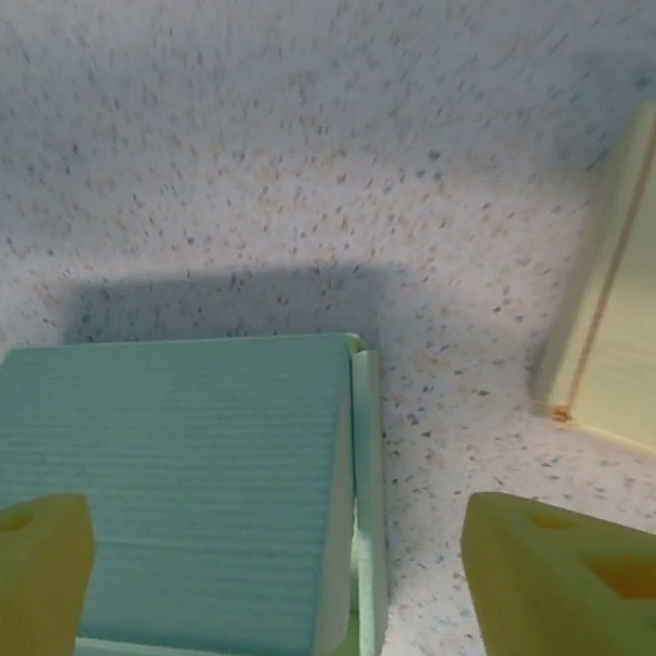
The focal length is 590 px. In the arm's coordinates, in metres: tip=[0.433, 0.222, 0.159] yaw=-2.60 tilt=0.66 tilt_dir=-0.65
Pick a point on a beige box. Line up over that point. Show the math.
Beige box: at (641, 364)
Where the gripper would land: (355, 457)
Offset right in the picture ≈ 0.083 m
Offset up in the picture ≈ 0.027 m
Picture right, in the arm's axes = (cos(yaw), sin(yaw)) = (cos(-2.60), sin(-2.60)) = (-0.857, -0.516)
Picture up, in the arm's axes = (-sin(yaw), cos(yaw)) = (0.516, -0.857)
Move = offset right × picture right + offset up × picture up = 0.083 × (-0.857, -0.516) + 0.027 × (0.516, -0.857) = (-0.057, -0.066) m
Target = tip + move = (0.433, 0.222) + (-0.057, -0.066) = (0.376, 0.156) m
Distance to move = √((-0.057)² + (-0.066)²) = 0.087 m
Lined up before moving (within 0.02 m)? 0.087 ≥ 0.02, so no
